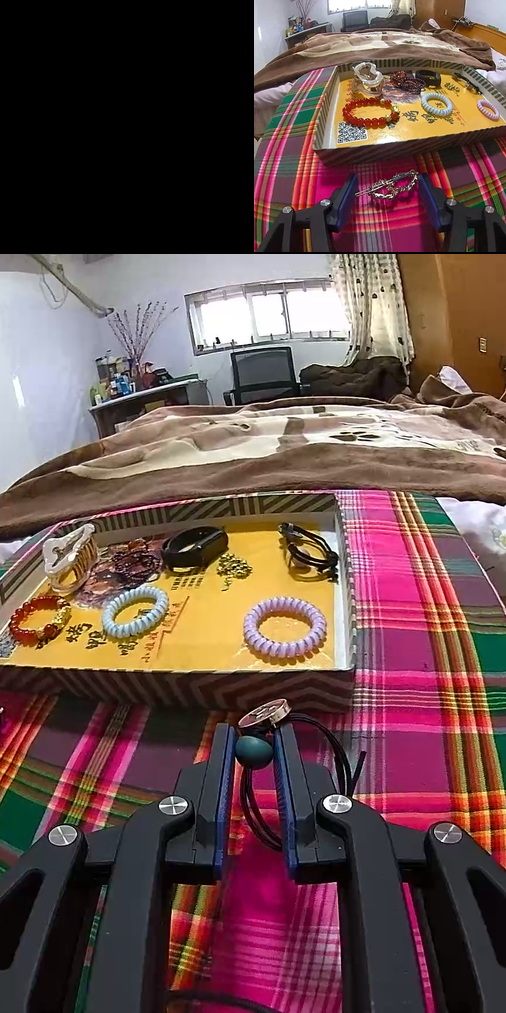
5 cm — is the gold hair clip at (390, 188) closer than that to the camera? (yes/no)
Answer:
No
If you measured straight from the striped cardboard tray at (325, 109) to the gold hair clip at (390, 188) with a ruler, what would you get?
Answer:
Around 12.8 cm.
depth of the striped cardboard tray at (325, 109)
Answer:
Approximately 17.2 cm.
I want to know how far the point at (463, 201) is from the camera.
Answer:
10.5 cm, roughly.
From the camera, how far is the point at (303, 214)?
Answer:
Roughly 6.1 cm.
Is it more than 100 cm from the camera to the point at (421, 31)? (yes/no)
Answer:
Yes
